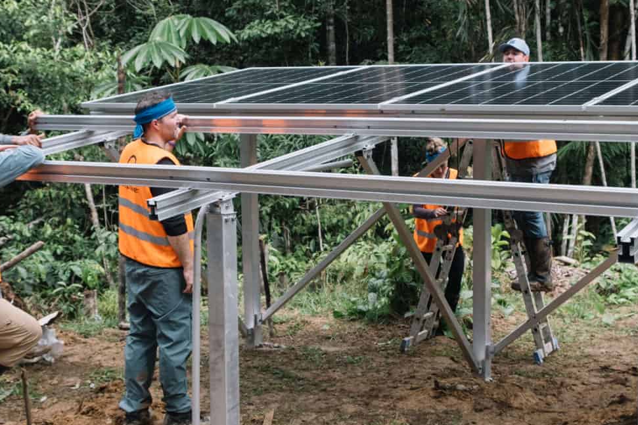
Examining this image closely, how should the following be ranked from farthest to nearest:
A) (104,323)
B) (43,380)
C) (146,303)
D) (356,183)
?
1. (104,323)
2. (43,380)
3. (146,303)
4. (356,183)

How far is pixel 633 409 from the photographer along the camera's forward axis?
6238 mm

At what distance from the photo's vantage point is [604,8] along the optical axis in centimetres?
1515

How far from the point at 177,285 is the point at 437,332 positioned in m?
3.60

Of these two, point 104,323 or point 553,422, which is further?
point 104,323

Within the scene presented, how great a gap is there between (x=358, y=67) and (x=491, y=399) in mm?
3273

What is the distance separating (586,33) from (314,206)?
5.85 meters

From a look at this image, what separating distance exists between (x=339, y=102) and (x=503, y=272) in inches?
222

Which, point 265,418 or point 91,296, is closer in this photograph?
point 265,418

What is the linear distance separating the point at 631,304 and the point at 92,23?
40.1ft

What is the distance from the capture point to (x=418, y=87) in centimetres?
662

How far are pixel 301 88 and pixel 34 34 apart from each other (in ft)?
32.5

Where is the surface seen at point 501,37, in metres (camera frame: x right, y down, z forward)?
(3.20, -3.08, 15.75)

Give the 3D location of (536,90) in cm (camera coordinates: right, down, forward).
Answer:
(145, -81, 599)

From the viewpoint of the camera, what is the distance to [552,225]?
14.0m

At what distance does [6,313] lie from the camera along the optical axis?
5.08m

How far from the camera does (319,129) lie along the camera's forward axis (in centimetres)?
587

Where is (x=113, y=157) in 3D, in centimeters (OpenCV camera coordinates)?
(-163, -44, 719)

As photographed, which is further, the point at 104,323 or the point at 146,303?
the point at 104,323

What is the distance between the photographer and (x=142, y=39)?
58.9 ft

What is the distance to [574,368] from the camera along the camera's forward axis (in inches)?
296

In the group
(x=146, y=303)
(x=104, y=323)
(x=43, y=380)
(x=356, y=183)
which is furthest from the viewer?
(x=104, y=323)

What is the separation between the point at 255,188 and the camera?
4.33m
